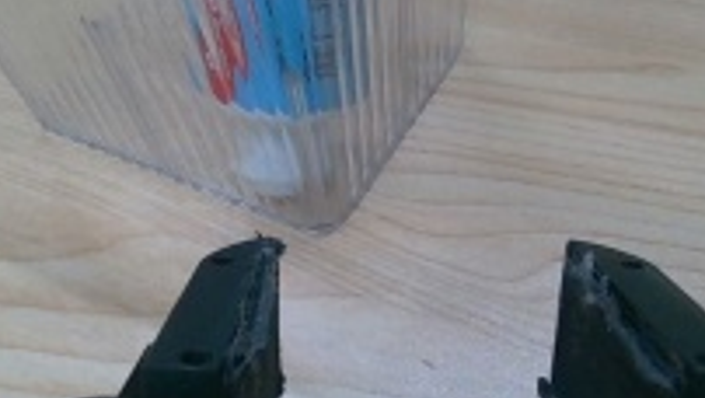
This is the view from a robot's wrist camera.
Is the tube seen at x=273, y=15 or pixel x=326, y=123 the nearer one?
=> tube seen at x=273, y=15
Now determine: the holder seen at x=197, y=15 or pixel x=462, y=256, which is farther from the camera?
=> pixel x=462, y=256
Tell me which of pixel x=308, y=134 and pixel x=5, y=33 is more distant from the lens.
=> pixel x=5, y=33
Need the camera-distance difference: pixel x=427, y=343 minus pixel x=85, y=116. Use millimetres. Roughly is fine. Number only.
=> -37
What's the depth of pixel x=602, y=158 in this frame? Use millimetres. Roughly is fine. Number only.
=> 188
